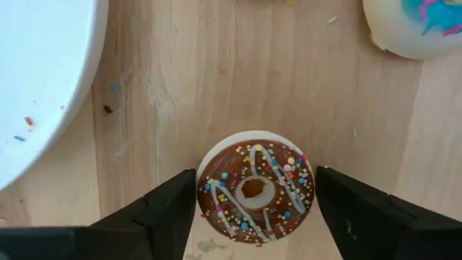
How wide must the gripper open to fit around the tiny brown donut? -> Approx. 1.9 inches
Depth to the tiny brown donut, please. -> Approx. 3.9 inches
